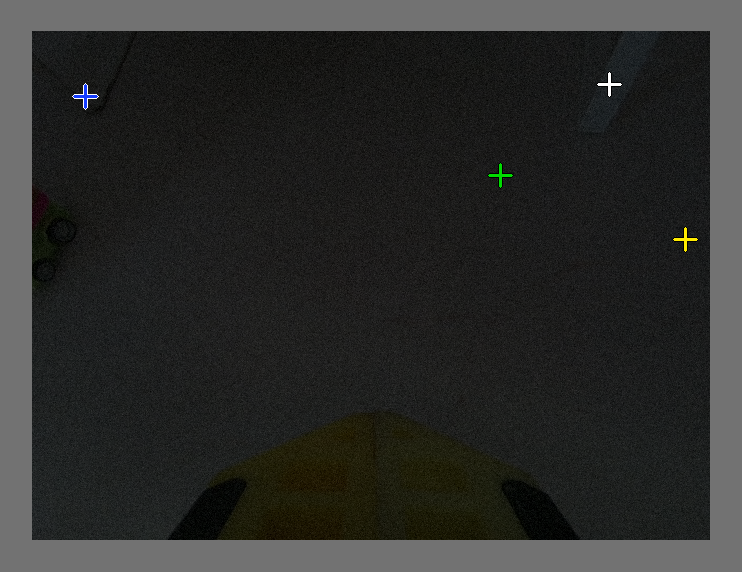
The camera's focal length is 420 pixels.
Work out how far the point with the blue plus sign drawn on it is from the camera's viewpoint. 0.258 m.
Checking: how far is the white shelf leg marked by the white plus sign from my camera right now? 0.162 m.
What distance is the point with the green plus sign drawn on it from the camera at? 0.195 m.
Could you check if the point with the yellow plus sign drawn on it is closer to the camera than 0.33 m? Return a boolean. True
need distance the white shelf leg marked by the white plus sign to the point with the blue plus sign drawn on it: 0.292 m.
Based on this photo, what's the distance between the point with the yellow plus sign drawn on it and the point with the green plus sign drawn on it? 0.081 m.
